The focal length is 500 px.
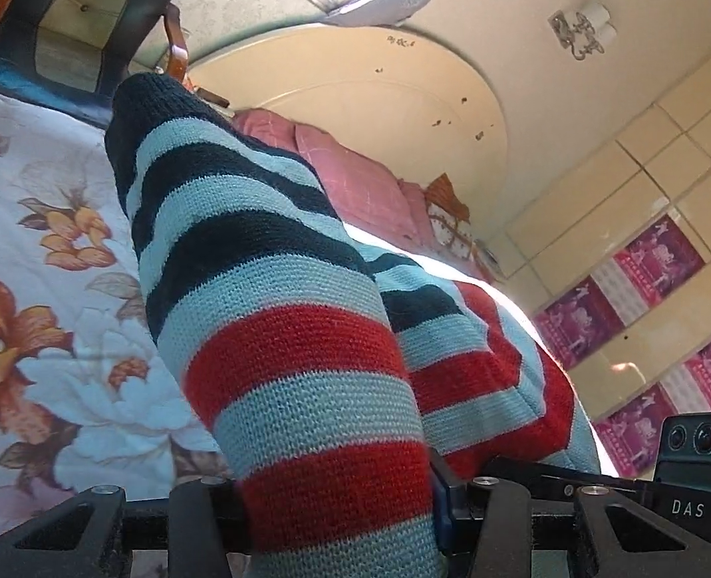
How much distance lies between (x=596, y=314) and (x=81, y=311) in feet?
9.894

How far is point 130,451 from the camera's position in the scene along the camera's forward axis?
0.234 m

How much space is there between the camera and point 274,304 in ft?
0.335

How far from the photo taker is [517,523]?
0.262ft

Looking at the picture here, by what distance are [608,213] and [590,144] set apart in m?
0.447

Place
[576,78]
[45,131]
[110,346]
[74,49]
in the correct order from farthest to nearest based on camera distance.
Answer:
[576,78] > [74,49] > [45,131] > [110,346]

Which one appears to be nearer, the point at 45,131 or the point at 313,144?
the point at 45,131

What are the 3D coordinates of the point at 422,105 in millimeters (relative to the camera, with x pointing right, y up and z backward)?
(288, 806, -2079)

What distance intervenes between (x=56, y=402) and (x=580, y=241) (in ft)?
10.331

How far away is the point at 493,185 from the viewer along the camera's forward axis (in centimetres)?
275.0

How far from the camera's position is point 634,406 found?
2.564 meters

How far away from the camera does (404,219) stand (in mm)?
2152

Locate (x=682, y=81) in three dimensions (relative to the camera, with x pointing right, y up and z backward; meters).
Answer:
(2.133, 1.433, -2.585)

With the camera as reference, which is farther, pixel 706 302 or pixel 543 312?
pixel 543 312

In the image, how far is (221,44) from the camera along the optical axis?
1.545 m

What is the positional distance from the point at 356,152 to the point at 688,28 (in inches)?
87.36

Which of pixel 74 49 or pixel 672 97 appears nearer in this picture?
pixel 74 49

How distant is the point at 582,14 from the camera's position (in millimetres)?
1894

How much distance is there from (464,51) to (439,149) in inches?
21.40

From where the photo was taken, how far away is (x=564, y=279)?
2952 millimetres

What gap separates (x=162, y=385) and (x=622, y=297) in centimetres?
298.9

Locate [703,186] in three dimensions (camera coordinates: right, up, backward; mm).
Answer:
(2110, 686, -2479)

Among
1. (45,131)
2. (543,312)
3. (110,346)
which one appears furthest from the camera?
(543,312)
